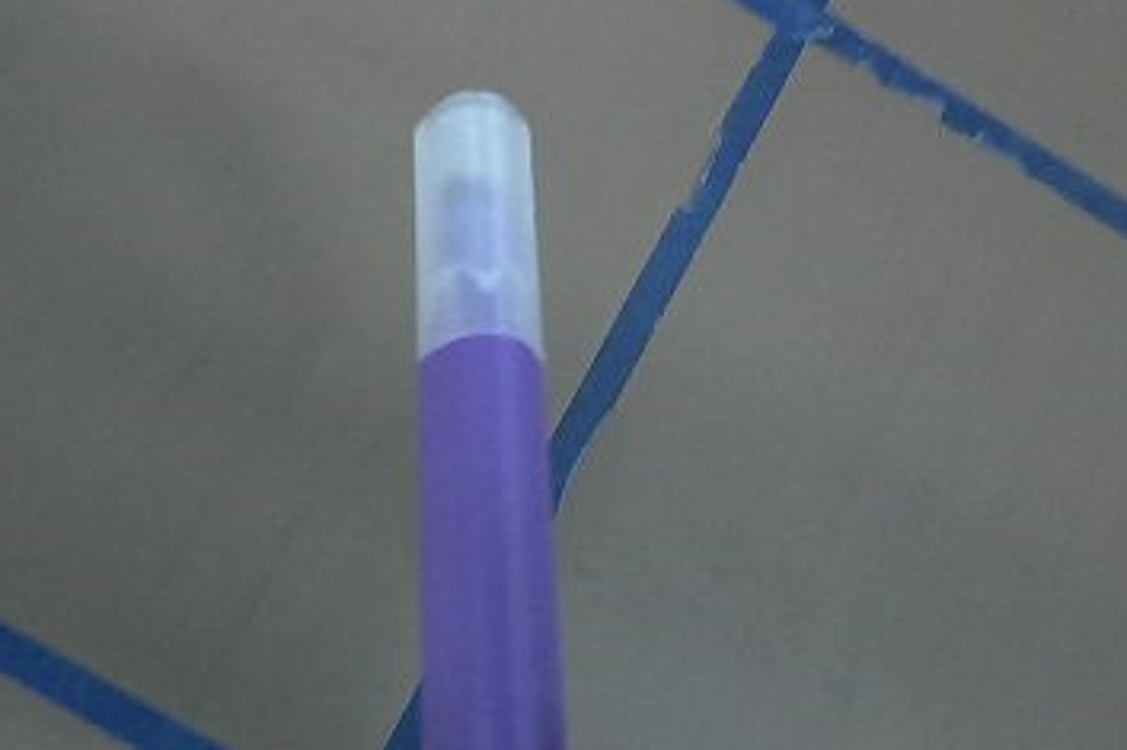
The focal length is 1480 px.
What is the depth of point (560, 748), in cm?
15.6
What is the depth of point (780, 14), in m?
0.400
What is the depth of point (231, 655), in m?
0.354
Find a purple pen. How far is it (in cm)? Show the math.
Location: (490, 572)
Opposite edges: (424, 592), (555, 585)
Apparent span = √((555 − 424)² + (592 − 585)²) = 131 px
Real span ≈ 1.5 cm
Depth = focal length × real span / apparent span = 1480 × 1.5 / 131 = 16.9 cm
